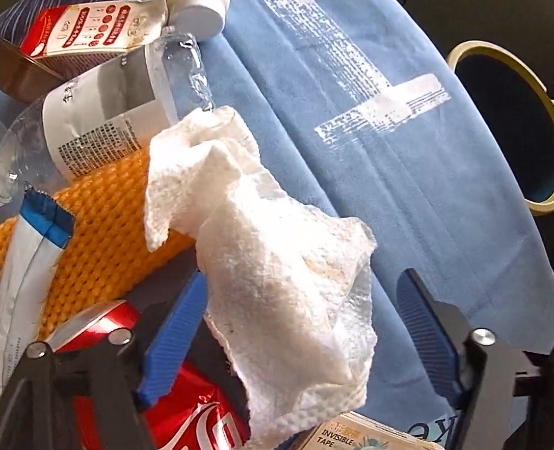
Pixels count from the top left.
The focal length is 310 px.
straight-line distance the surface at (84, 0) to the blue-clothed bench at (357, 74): 257 mm
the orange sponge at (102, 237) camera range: 139 mm
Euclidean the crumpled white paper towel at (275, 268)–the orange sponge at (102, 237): 88 mm
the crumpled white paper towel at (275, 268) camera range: 128 mm
